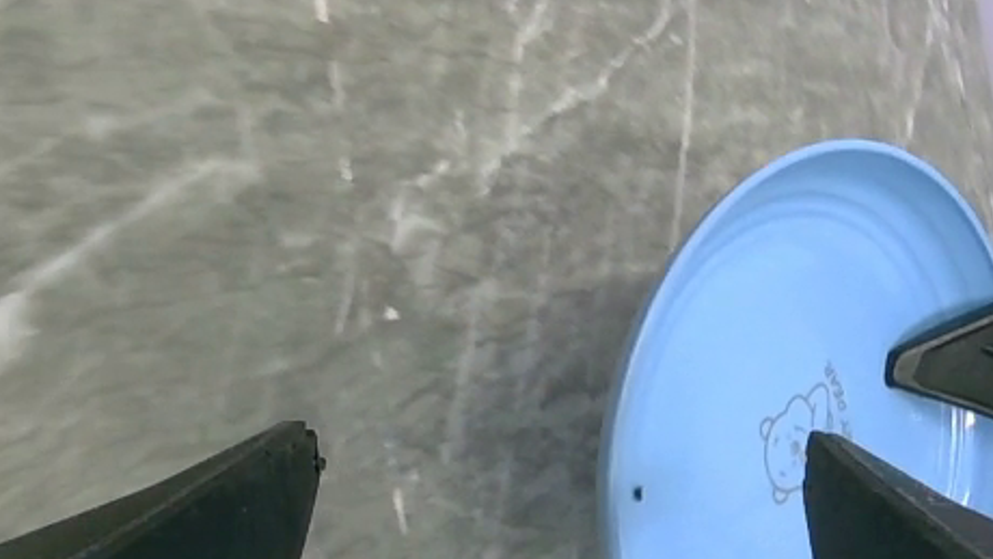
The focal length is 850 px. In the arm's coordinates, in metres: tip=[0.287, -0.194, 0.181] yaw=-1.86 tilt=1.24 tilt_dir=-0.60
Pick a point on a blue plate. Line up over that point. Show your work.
Blue plate: pixel (842, 249)
Where the gripper would land: (234, 489)
Offset right in the picture ≈ 0.143 m
Offset up in the picture ≈ 0.081 m
Picture right, in the arm's axes = (cos(yaw), sin(yaw)) = (cos(-1.86), sin(-1.86)) = (-0.285, -0.958)
Picture up, in the arm's axes = (-sin(yaw), cos(yaw)) = (0.958, -0.285)
Move = offset right × picture right + offset up × picture up = 0.143 × (-0.285, -0.958) + 0.081 × (0.958, -0.285) = (0.037, -0.160) m
Target = tip + move = (0.287, -0.194) + (0.037, -0.160) = (0.324, -0.354) m
Distance to move = √(0.037² + (-0.160)²) = 0.164 m
Lined up before the move (within 0.02 m)? 0.164 ≥ 0.02, so no
